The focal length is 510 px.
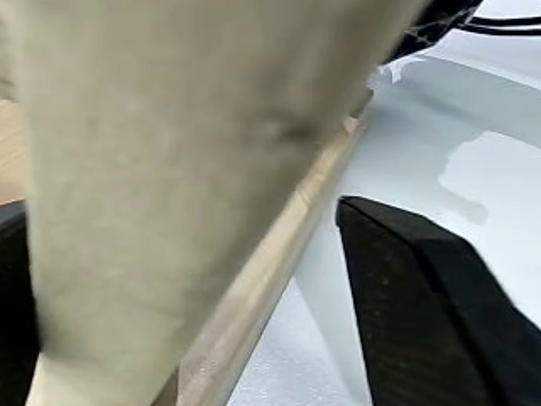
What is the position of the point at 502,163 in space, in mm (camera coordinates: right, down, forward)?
(123, -22, 290)

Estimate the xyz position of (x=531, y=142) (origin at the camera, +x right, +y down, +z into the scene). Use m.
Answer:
(0.147, -0.035, 0.308)

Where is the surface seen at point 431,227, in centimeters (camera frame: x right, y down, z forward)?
(2.5, 0.4, 8.3)

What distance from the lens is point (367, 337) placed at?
0.293 ft

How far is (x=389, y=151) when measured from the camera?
283 millimetres

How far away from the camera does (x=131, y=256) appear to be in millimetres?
59

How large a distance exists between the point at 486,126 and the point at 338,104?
11.68 inches

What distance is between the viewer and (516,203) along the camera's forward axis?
26.7 centimetres

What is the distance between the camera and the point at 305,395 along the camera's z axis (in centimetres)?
17.1

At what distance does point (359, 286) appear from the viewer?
93mm

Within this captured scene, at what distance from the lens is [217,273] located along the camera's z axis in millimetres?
61

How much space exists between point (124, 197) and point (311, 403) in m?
0.14

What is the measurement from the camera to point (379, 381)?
0.08m

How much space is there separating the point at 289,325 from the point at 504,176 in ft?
0.52

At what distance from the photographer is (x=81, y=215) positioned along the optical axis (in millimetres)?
56

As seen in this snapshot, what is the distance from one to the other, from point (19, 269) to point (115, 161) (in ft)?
0.11

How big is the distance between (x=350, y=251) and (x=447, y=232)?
20mm

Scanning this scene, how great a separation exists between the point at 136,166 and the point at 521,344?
0.156ft
